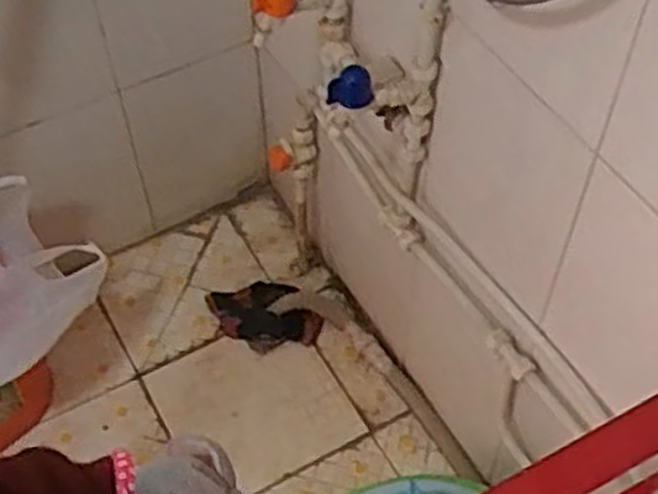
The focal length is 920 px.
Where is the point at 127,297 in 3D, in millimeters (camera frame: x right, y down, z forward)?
(-343, 85, 1567)

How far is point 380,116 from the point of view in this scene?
1.076 meters

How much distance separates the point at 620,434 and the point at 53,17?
93.9 cm

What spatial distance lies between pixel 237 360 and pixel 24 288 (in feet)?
1.286

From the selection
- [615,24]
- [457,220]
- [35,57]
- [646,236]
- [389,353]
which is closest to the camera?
[615,24]

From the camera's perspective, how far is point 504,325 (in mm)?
1122

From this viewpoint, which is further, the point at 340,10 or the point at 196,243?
the point at 196,243

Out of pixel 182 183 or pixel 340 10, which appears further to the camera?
pixel 182 183

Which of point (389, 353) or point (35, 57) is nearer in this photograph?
point (35, 57)

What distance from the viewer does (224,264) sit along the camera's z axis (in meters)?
1.616

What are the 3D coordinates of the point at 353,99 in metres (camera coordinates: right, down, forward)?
(0.027, -0.162, 1.014)

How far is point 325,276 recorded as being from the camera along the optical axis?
5.269 feet

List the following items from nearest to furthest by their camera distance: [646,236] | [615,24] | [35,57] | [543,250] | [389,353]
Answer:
[615,24] < [646,236] < [543,250] < [35,57] < [389,353]

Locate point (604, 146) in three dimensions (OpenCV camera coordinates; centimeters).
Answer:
(24.9, -9.1, 84.1)

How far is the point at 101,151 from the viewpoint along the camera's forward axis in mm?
1420

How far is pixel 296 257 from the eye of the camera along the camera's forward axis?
1616mm

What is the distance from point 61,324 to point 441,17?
0.690m

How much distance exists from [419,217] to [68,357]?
650mm

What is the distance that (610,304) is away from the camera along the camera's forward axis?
921mm

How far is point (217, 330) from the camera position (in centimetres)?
155.5

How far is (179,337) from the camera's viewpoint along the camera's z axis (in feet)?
5.040

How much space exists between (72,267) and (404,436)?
57.8 centimetres

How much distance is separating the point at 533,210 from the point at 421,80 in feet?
0.608
